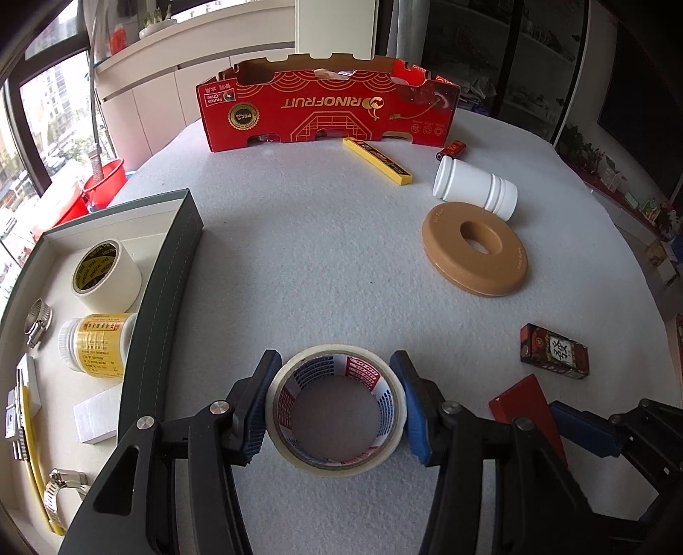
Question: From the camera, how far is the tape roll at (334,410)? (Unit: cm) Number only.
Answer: 11.2

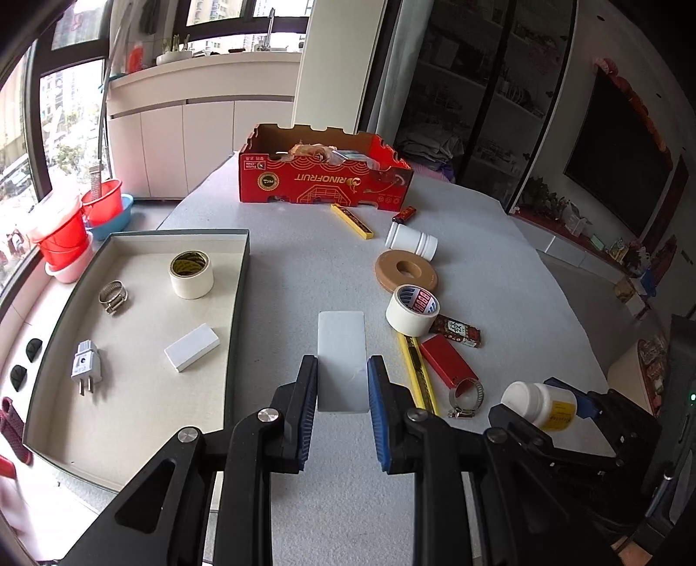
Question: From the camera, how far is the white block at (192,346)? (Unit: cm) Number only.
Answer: 20.3

